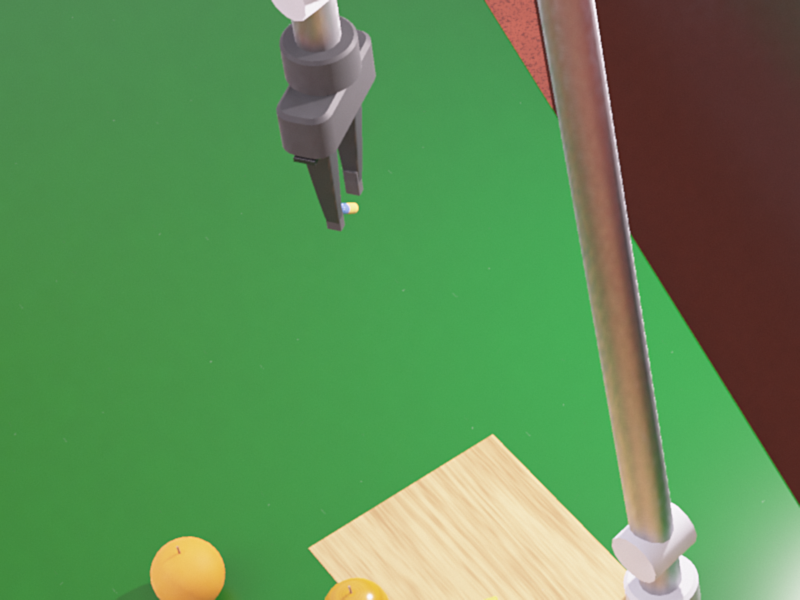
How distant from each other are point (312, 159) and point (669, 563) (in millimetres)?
507

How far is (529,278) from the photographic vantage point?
8.943 ft

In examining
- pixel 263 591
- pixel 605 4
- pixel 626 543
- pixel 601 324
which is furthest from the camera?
pixel 605 4

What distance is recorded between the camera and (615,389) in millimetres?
2143

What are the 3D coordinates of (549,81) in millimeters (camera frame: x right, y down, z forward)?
(238, -347, 3898)

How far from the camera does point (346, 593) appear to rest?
7.813ft

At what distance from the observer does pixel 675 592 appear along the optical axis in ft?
7.700

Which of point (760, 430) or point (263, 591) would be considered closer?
point (263, 591)

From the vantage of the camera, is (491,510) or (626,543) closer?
(626,543)

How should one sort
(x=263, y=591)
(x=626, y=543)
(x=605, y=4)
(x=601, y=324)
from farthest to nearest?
(x=605, y=4), (x=263, y=591), (x=626, y=543), (x=601, y=324)

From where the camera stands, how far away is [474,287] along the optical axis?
2731 mm

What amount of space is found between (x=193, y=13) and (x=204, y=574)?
974 mm

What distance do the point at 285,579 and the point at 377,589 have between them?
0.135 metres

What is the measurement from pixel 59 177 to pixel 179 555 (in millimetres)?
704

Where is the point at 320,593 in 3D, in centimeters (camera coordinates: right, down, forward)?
(-8.0, 29.5, 246.8)

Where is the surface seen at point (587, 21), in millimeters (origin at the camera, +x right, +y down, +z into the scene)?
(142, -211, 1853)

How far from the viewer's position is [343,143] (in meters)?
2.336

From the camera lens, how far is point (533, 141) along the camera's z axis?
9.455ft

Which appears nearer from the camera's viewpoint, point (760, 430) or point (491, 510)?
point (491, 510)

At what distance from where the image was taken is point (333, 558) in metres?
2.495

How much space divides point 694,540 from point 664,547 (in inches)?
1.67

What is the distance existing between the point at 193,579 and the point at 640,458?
0.499 meters

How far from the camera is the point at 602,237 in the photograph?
6.584 ft
